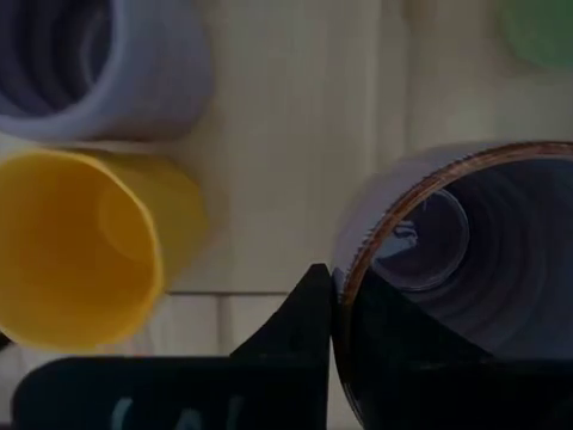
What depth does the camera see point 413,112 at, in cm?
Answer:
approximately 27.3 cm
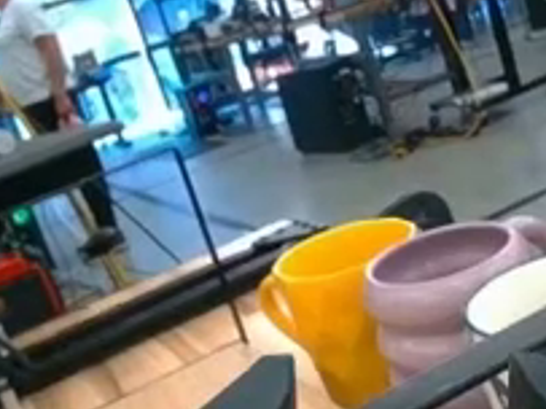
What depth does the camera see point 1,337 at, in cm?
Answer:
approximately 75.4 cm
